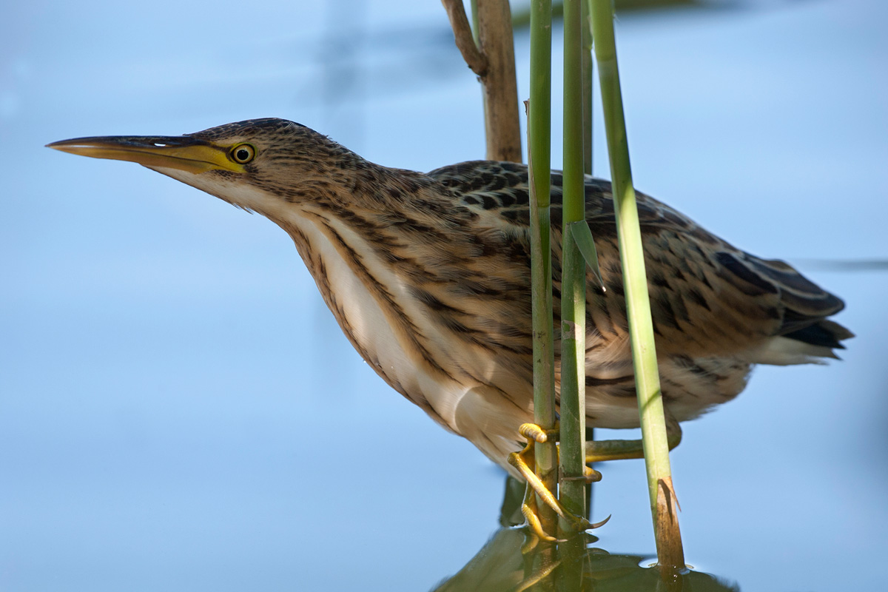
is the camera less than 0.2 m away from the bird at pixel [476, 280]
no
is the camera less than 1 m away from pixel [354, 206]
yes
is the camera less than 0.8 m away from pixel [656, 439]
yes
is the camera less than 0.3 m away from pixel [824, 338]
no
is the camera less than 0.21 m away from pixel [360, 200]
no
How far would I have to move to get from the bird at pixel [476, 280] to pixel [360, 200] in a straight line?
roughly 0.048 m
